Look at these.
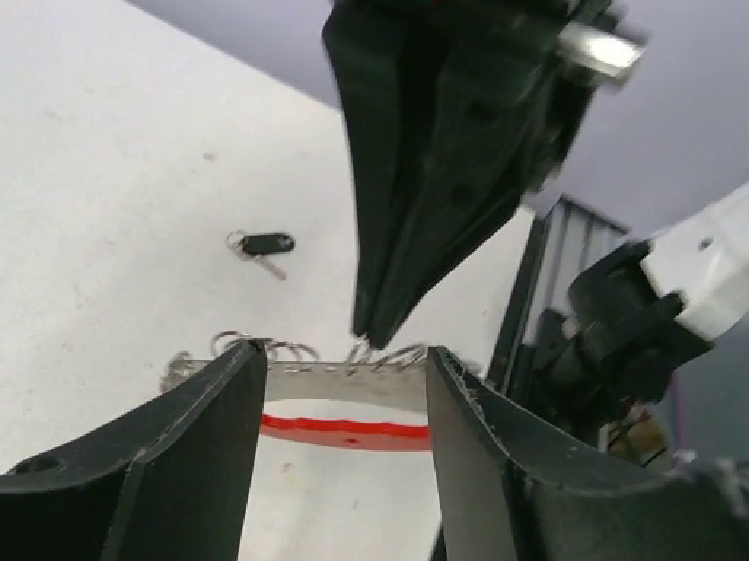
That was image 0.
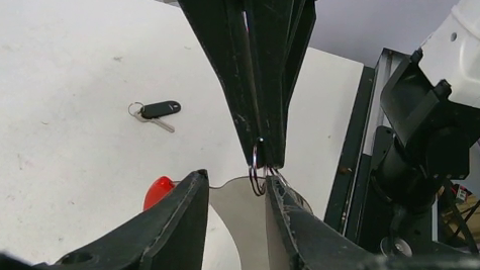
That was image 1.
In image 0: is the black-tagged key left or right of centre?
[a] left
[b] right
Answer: a
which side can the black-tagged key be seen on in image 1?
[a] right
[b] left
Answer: b
